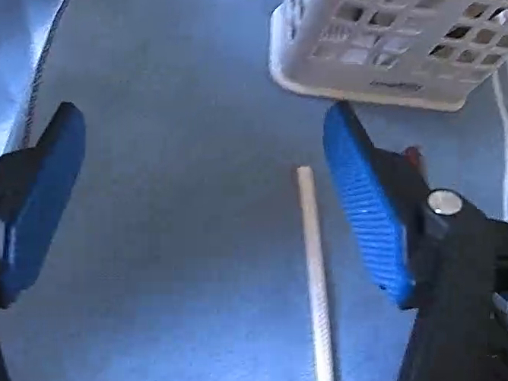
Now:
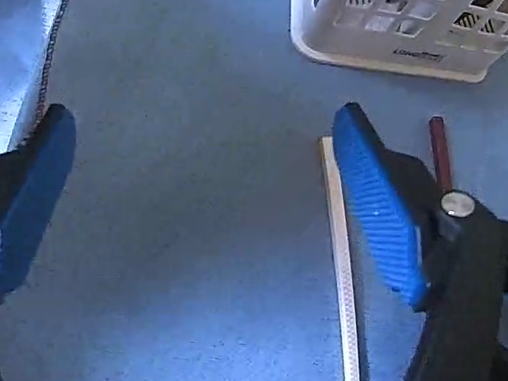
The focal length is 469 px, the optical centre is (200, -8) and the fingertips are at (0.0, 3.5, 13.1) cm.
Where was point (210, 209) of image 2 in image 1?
[193, 231]
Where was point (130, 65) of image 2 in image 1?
[116, 95]
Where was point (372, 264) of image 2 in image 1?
[360, 265]
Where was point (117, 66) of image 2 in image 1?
[104, 94]
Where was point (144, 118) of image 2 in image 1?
[130, 144]
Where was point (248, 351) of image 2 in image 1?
[225, 367]
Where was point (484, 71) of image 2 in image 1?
[462, 100]
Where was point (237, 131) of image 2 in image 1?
[218, 158]
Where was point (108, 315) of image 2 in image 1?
[94, 329]
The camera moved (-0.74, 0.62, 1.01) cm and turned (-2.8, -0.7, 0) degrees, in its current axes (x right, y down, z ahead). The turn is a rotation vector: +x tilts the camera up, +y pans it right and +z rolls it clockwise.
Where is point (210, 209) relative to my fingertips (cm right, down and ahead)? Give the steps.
Match in image 1: (193, 231)
Lens distortion: too large to triangulate
Depth ~ 19.0 cm
Right of the camera ~ 0.4 cm
Down from the camera ~ 9.5 cm
From the fingertips = (right, down, depth) - fingertips = (0.4, 9.5, 19.0) - (0.0, 3.5, 13.1) = (0.4, 6.0, 5.9) cm
Would closing now pinch that exact spot? no
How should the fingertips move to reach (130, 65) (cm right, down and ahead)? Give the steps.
Match in image 1: (116, 95)
Lens distortion: too large to triangulate
Depth ~ 22.4 cm
Right of the camera = (x - centre x) * depth / focal length = (130 - 200) * 22.4 / 469 = -3.3 cm
Down from the camera = (y - centre y) * depth / focal length = (65 - (-8)) * 22.4 / 469 = 3.5 cm
From the fingertips = (right, down, depth) - fingertips = (-3.3, 3.5, 22.4) - (0.0, 3.5, 13.1) = (-3.3, 0.0, 9.3) cm
Would closing now pinch that exact spot? no
